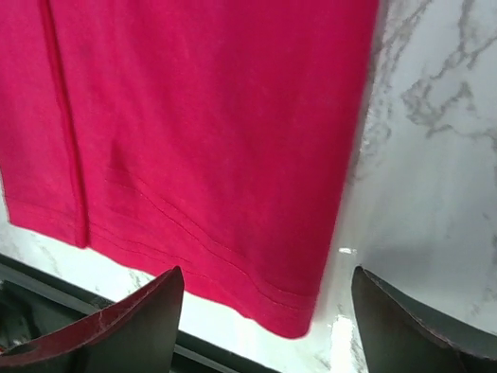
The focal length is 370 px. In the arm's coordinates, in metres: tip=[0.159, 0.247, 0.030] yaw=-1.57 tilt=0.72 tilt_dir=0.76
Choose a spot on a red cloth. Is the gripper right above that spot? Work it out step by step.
Red cloth: pixel (170, 133)
Spot straight below the gripper: (287, 263)
Offset right in the image: about -0.062 m
Offset up in the image: about 0.053 m
Image right, in the arm's axes = (cos(yaw), sin(yaw)) = (cos(-1.57), sin(-1.57)) = (0.001, -1.000)
Image up, in the arm's axes = (-sin(yaw), cos(yaw)) = (1.000, 0.001)
Move = offset right * image right + offset up * image up = -0.062 * (0.001, -1.000) + 0.053 * (1.000, 0.001) = (0.053, 0.062) m
Target = tip + move = (0.159, 0.247) + (0.053, 0.062) = (0.212, 0.309) m
Distance to move = sqrt(0.053^2 + 0.062^2) = 0.082 m
Lined up (within 0.02 m)? 0.082 >= 0.02, so no
